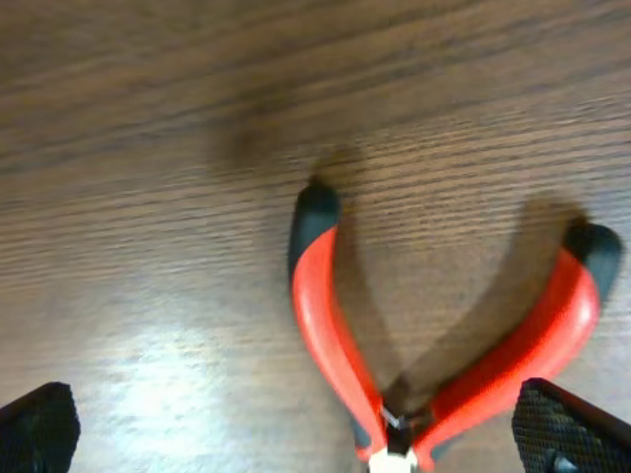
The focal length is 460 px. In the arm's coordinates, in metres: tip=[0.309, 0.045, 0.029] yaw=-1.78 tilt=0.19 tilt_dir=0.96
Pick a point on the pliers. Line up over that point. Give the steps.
Pliers: at (536, 349)
Spot straight below the gripper: (314, 333)
Error right in the image: about 0.055 m
Error up in the image: about 0.000 m
Image right, in the arm's axes = (cos(yaw), sin(yaw)) = (cos(-1.78), sin(-1.78)) = (-0.208, -0.978)
Image up, in the arm's axes = (-sin(yaw), cos(yaw)) = (0.978, -0.208)
Move = error right * image right + error up * image up = 0.055 * (-0.208, -0.978) + 0.000 * (0.978, -0.208) = (-0.011, -0.054) m
New position = tip + move = (0.309, 0.045) + (-0.011, -0.054) = (0.298, -0.009) m
Distance to move = sqrt((-0.011)^2 + (-0.054)^2) = 0.055 m
Already lined up (within 0.02 m)? 0.055 >= 0.02, so no
